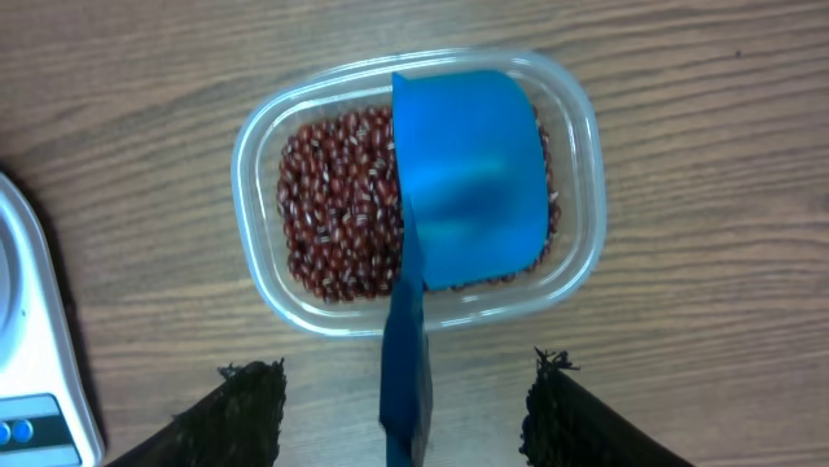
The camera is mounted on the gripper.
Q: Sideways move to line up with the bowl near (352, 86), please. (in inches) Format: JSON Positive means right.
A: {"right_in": -1.0}
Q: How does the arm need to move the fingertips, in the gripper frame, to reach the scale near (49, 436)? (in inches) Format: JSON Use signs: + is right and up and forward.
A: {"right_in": -8.9, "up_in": -6.0, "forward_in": 4.3}
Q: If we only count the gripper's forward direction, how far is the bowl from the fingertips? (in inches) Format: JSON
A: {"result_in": 4.6}
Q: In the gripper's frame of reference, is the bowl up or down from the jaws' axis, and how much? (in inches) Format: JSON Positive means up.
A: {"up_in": 2.1}
